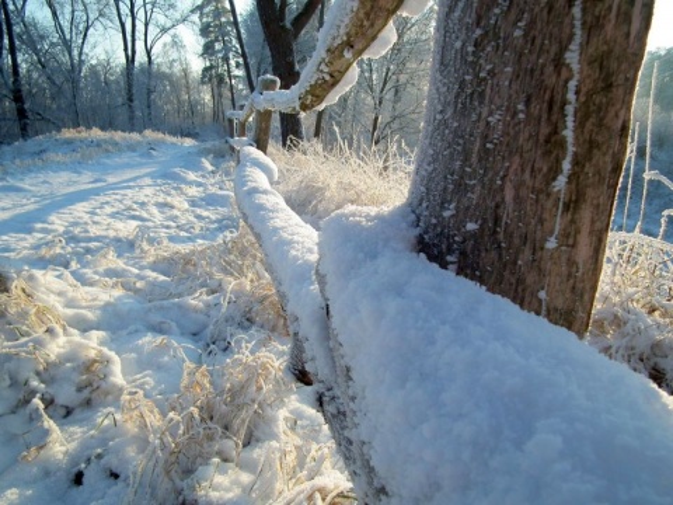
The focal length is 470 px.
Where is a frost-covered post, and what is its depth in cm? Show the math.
Pixel: (264, 114)
Edges: (261, 150), (268, 76)
Size in the image = √((268 - 261)² + (150 - 76)²) = 74 px
Physical size ≈ 50.0 cm
Depth = focal length × physical size / size in the image = 470 × 50.0 / 74 = 317.6 cm
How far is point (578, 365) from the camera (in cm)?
85.1
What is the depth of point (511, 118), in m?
0.958
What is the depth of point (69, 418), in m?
1.409
